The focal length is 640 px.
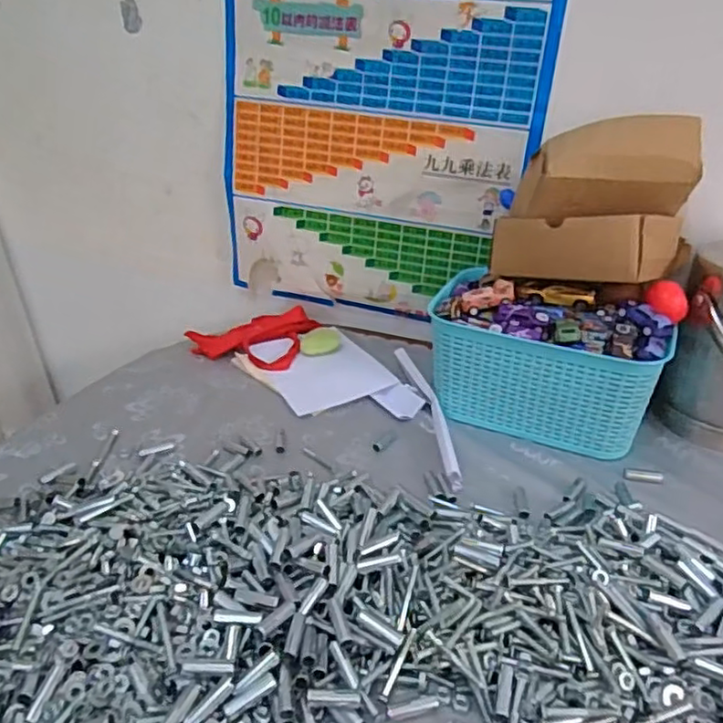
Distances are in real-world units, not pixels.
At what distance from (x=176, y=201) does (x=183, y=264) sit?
0.120m

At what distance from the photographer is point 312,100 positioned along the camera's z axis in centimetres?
92.2

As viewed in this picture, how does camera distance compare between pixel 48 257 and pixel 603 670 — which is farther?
pixel 48 257

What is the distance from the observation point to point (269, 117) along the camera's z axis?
0.952 metres

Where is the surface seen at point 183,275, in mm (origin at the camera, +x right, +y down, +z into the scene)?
(-331, -161, 1188)

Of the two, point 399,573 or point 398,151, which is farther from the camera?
point 398,151

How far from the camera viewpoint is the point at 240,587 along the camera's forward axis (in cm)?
53.0

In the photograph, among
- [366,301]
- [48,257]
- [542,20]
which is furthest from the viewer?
[48,257]

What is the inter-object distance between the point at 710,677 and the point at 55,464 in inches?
25.95

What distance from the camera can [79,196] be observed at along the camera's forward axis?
47.46 inches

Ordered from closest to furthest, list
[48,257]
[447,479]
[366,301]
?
[447,479] < [366,301] < [48,257]

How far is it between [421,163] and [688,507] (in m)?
0.552

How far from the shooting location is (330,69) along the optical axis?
893 mm

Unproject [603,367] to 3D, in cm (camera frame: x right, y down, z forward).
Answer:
(26.3, 0.6, 69.2)

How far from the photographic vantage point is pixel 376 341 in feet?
3.193

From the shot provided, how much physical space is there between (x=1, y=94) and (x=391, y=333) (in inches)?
32.50

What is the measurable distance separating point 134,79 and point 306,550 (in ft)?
2.779

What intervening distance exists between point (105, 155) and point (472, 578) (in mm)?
983

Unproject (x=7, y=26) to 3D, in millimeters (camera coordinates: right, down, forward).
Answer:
(-601, -570, 1082)

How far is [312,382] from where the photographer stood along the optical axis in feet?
2.884

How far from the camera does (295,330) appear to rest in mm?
1002

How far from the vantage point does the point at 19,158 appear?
1.194 metres

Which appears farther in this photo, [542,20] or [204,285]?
[204,285]
